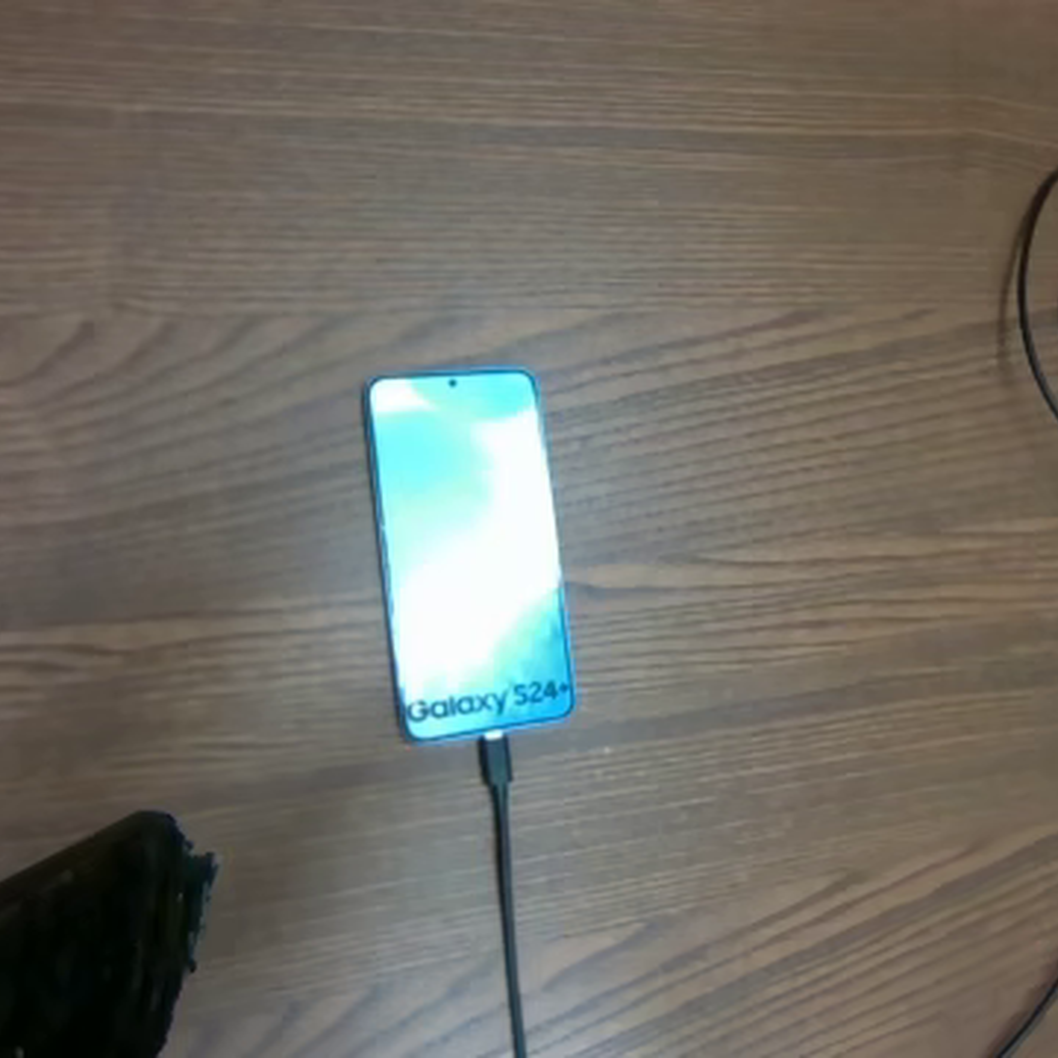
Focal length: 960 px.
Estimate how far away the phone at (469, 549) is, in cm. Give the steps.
Actual size ~ 15.4 cm
Opposite edges: (449, 375), (490, 729)
Size in pixels = sqrt((490 - 449)**2 + (729 - 375)**2) = 356 px
Distance = focal length * actual size / size in pixels = 960 * 15.4 / 356 = 41.5 cm
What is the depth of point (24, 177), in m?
0.378
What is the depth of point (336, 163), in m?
0.420
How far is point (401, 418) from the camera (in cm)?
40.8
